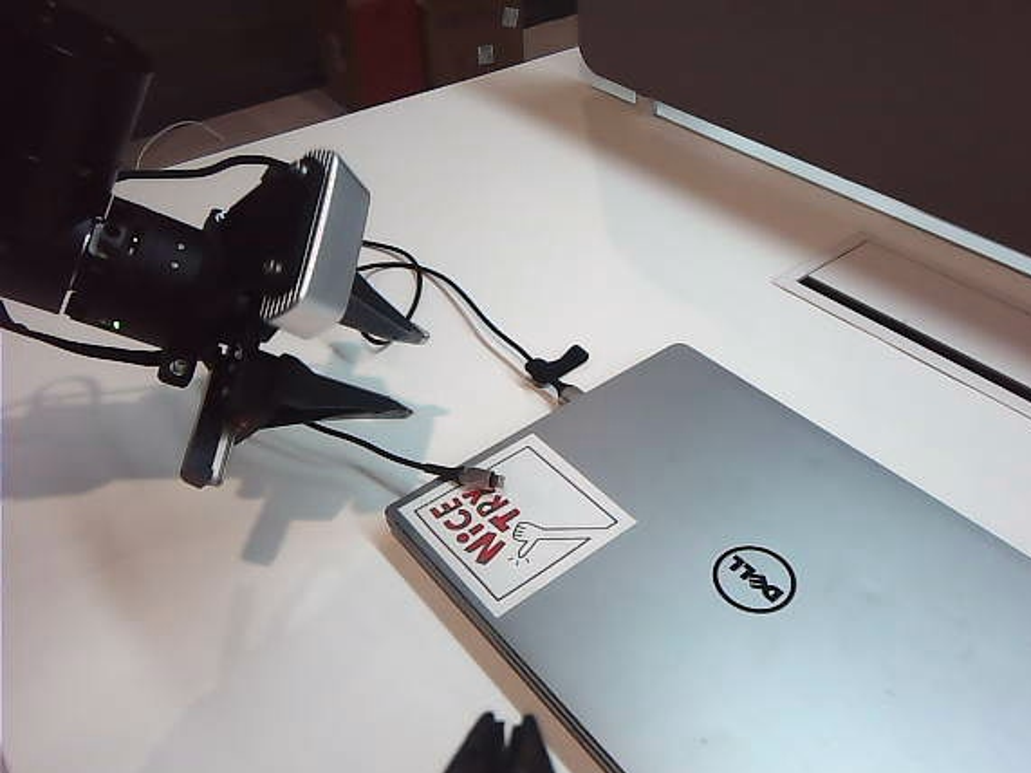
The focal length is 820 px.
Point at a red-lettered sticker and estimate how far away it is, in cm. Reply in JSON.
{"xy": [508, 540], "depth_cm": 41.9}
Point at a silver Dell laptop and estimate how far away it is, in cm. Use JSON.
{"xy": [797, 654], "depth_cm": 37.3}
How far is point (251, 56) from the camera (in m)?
2.69
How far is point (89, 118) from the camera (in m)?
0.30
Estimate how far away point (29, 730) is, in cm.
36.3
